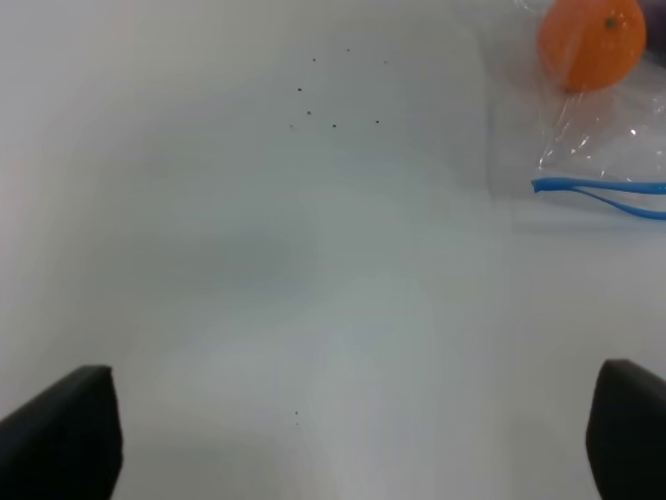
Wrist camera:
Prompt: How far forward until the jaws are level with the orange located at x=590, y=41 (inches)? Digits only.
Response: 15.7

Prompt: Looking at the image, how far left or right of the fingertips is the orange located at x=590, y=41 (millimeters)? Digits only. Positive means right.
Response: +187

